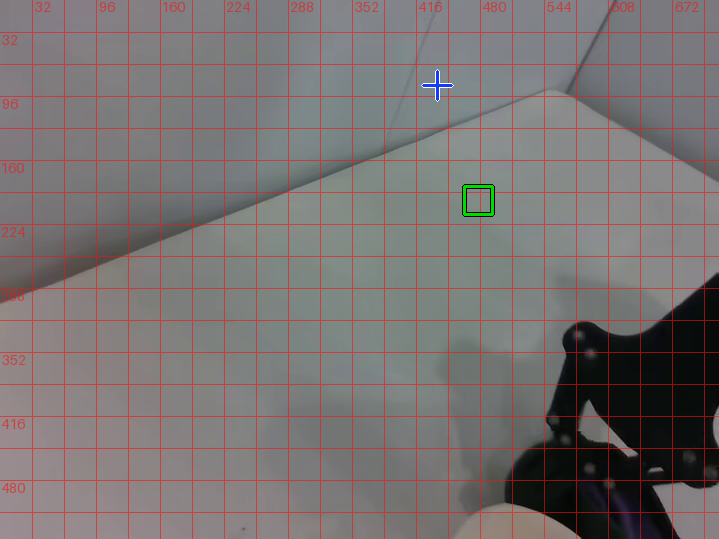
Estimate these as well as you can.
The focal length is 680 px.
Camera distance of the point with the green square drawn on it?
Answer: 23.4 inches
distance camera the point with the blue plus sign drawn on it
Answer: 23.9 inches
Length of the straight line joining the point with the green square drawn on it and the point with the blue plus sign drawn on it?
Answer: 4.3 inches
